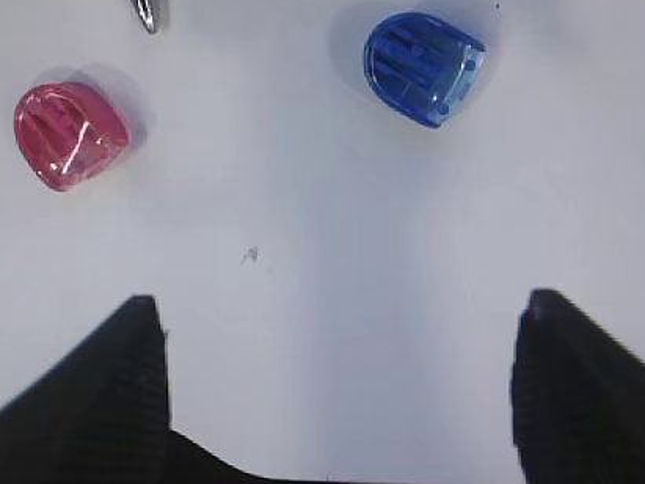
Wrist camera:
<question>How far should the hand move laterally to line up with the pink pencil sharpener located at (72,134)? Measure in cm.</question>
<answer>Looks like 9.9 centimetres left.</answer>
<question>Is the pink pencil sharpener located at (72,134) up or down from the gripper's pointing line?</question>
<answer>It's down.</answer>
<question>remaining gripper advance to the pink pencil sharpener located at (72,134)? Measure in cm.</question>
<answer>Estimated 18.1 centimetres.</answer>
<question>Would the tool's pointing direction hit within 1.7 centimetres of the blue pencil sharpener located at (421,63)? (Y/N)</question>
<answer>N</answer>
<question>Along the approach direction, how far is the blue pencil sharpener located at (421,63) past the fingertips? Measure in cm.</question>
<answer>Around 16.3 centimetres to go.</answer>
